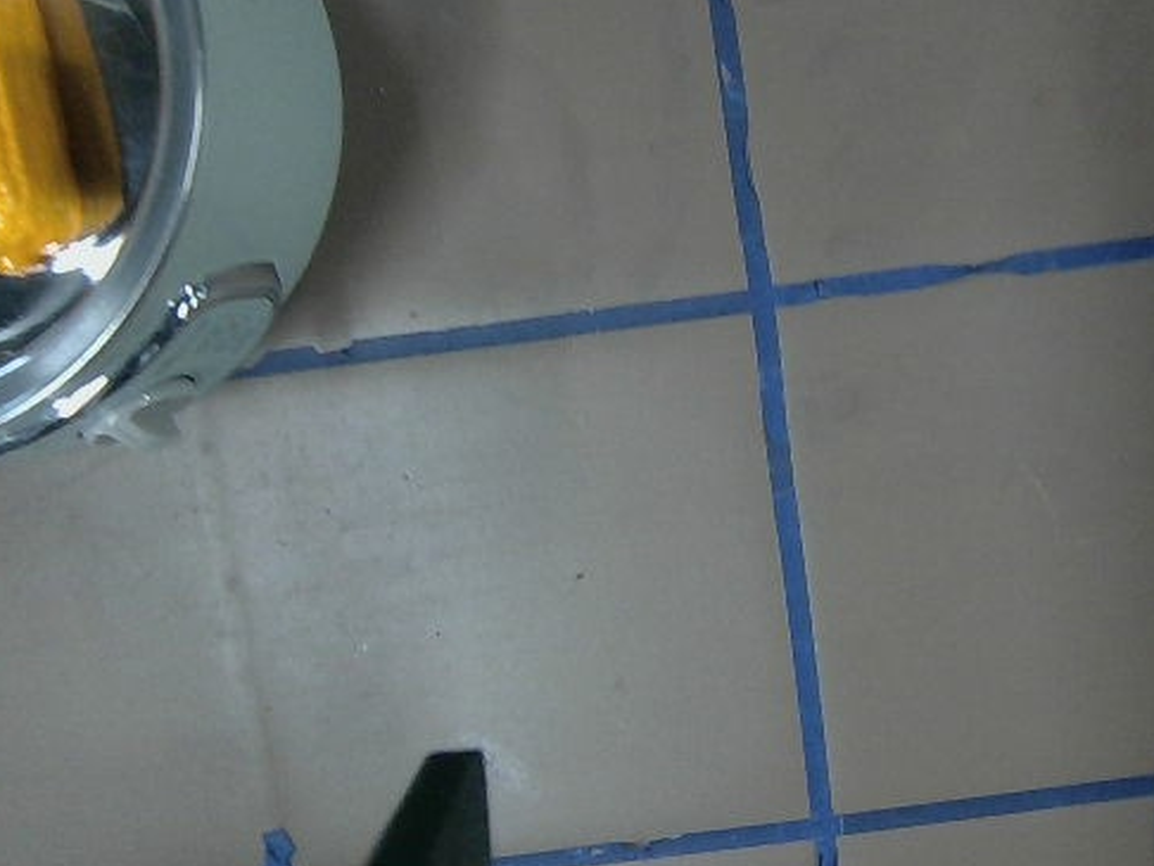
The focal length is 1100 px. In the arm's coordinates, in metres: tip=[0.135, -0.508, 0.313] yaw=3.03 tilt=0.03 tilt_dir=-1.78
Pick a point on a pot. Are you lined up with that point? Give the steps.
Pot: pixel (267, 112)
Going straight down, the gripper lands at: (763, 458)
Offset right in the image ~ -0.165 m
Offset up in the image ~ 0.132 m
Image right, in the arm's axes = (cos(yaw), sin(yaw)) = (cos(3.03), sin(3.03)) = (-0.994, 0.111)
Image up, in the arm's axes = (-sin(yaw), cos(yaw)) = (-0.111, -0.994)
Move = offset right * image right + offset up * image up = -0.165 * (-0.994, 0.111) + 0.132 * (-0.111, -0.994) = (0.149, -0.150) m
Target = tip + move = (0.135, -0.508) + (0.149, -0.150) = (0.284, -0.658) m
Length of the move = sqrt(0.149**2 + (-0.150)**2) = 0.211 m
Lined up (within 0.02 m)? 0.211 >= 0.02, so no
